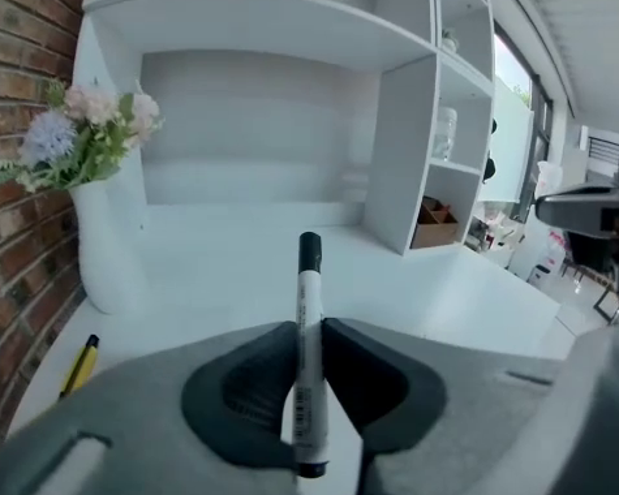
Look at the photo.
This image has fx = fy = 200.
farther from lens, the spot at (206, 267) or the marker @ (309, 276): the spot at (206, 267)
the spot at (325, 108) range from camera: 56.0 centimeters
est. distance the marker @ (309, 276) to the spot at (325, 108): 64.8 centimeters
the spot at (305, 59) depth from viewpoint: 45.9 centimeters
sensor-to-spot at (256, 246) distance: 48.4 centimeters
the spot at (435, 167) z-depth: 60.7 centimeters
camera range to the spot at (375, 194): 58.4 centimeters
